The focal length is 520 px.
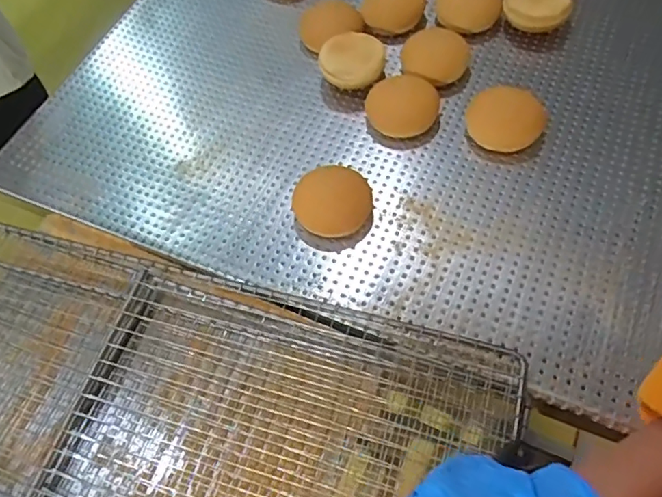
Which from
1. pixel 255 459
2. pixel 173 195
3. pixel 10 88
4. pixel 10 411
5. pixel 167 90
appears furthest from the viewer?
pixel 10 88

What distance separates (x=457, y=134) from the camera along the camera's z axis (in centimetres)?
72.5

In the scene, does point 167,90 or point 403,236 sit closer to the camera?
point 403,236

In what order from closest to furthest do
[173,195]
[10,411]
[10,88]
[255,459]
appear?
[255,459], [10,411], [173,195], [10,88]

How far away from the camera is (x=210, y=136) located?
781mm

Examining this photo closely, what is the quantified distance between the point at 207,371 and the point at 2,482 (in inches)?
9.08

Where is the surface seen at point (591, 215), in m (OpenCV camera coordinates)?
(0.318, -0.041, 0.639)

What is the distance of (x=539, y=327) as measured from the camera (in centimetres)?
56.9

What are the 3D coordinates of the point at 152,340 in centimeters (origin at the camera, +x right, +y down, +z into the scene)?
(-20.1, 10.3, 59.1)

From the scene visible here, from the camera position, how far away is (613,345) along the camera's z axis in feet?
1.790

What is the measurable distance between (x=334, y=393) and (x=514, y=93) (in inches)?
18.14

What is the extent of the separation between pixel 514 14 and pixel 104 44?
0.682 metres

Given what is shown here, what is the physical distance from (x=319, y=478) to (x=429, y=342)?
0.582ft

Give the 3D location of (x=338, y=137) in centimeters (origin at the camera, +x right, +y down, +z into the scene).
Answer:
(1.1, -16.0, 75.1)

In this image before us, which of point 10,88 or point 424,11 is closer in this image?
point 424,11

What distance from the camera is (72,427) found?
0.543m

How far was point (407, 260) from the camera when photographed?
0.629m

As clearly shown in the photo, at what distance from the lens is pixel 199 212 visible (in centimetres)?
69.9

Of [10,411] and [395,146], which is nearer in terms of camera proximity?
[10,411]

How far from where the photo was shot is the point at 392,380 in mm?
547

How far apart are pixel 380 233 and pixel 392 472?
0.282 meters

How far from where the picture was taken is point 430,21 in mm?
849

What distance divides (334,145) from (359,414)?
0.380m
